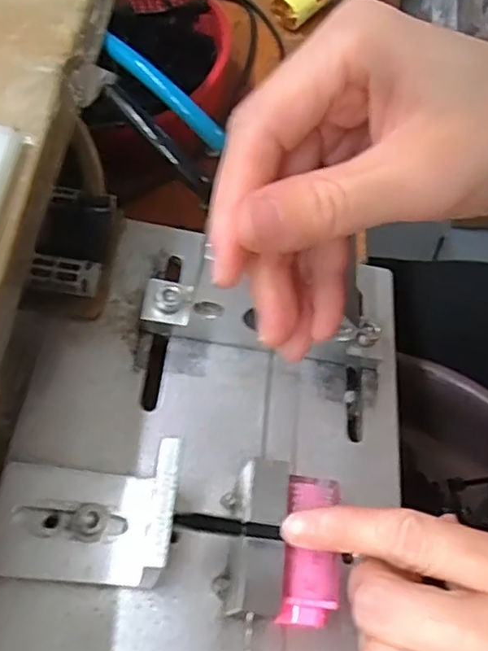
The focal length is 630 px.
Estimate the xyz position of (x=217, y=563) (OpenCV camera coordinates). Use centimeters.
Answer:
(-0.9, 8.7, 24.2)

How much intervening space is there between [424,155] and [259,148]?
4.3cm

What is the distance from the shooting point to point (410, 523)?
20.5cm

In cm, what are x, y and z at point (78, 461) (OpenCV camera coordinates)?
(-6.3, 5.1, 24.8)

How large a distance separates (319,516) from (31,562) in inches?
3.94

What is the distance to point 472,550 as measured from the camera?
0.19 meters

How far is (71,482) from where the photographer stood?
24.0 centimetres

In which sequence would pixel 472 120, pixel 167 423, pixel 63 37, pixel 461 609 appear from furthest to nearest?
pixel 167 423
pixel 63 37
pixel 461 609
pixel 472 120

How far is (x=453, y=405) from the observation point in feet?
1.63

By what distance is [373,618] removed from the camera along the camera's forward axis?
0.19 meters

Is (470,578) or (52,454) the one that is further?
(52,454)

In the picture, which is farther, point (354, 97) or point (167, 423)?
point (167, 423)

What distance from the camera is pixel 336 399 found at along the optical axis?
28.1 centimetres

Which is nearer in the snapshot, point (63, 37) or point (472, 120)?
point (472, 120)

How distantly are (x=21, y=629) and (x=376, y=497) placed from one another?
0.450 ft

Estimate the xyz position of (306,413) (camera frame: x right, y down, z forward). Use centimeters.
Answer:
(2.7, 3.8, 27.8)

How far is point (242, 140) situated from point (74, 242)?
13.9cm

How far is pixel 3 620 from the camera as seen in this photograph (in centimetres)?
22.2

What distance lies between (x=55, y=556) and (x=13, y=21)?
19.8 centimetres

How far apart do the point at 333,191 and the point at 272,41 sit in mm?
319

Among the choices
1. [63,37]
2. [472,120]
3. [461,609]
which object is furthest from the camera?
[63,37]

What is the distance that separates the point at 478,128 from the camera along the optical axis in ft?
0.51

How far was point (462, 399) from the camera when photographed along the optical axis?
48.6 centimetres
